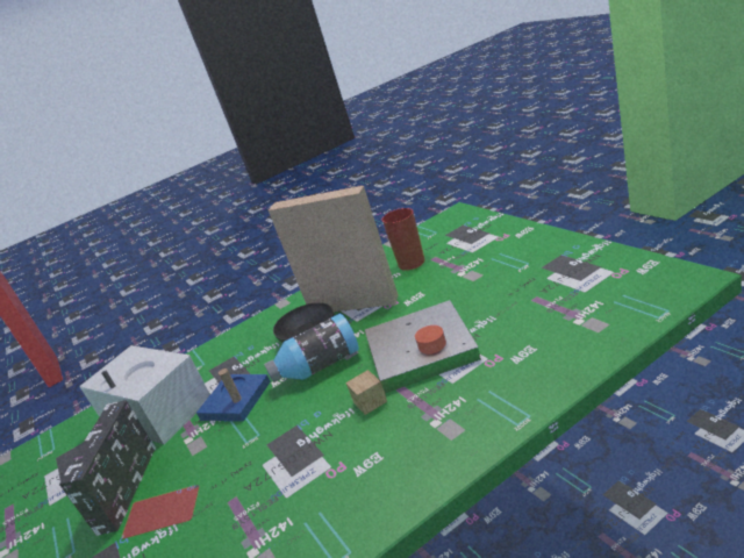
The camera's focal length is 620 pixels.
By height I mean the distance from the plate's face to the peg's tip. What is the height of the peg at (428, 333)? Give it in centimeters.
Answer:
1.9 centimetres.
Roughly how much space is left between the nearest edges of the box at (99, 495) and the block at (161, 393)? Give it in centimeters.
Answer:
0.9 centimetres.
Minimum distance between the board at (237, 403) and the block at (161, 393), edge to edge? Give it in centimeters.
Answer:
1.0 centimetres.
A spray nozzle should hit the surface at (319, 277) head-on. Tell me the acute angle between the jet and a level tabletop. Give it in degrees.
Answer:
0 deg.
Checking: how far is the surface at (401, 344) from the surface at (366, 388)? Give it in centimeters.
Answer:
10.5 centimetres.
